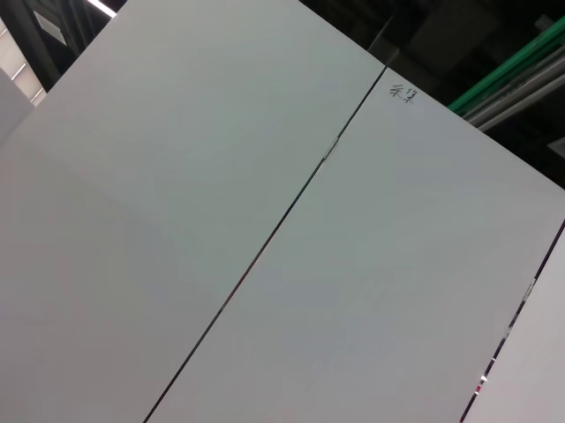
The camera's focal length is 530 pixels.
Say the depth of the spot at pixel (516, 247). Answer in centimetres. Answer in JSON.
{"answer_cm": 83.8}
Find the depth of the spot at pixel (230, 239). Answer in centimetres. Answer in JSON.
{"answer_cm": 78.2}
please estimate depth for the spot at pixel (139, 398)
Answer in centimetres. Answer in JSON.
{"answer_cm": 73.4}
